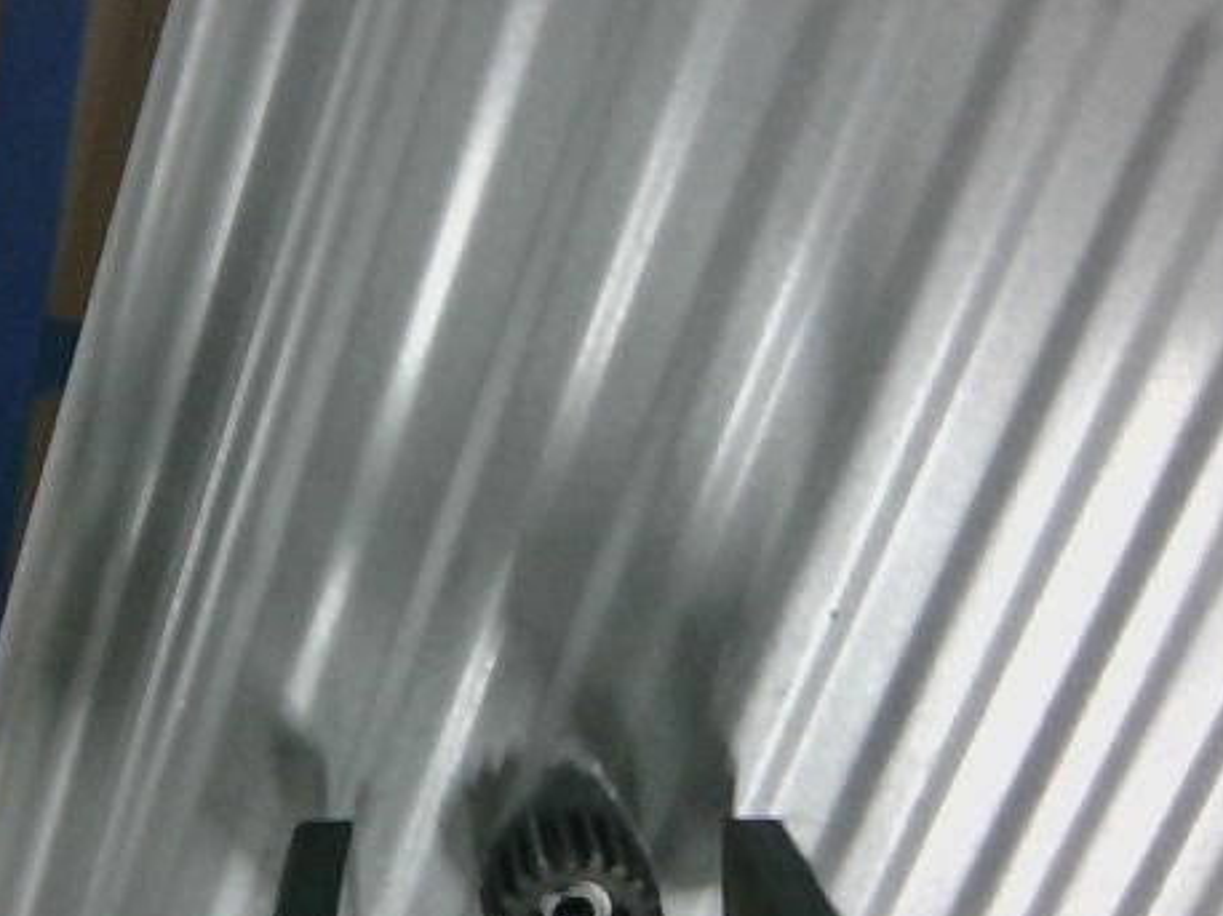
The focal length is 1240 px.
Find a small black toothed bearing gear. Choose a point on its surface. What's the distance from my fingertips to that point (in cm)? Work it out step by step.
Where the fingertips would meet: pixel (537, 890), depth ~ 16.0 cm
Small black toothed bearing gear: pixel (567, 882), depth ~ 14.7 cm
Forward = object depth - fingertip depth = 14.7 - 16.0 = -1.3 cm
Right of the fingertips ~ 0.3 cm
Down from the fingertips ~ -0.6 cm
Straight-line distance = sqrt(forward**2 + right**2 + down**2) = sqrt((-1.3)**2 + 0.3**2 + (-0.6)**2) = 1.5 cm
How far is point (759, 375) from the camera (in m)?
0.146
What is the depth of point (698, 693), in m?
0.154
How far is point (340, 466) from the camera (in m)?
0.148
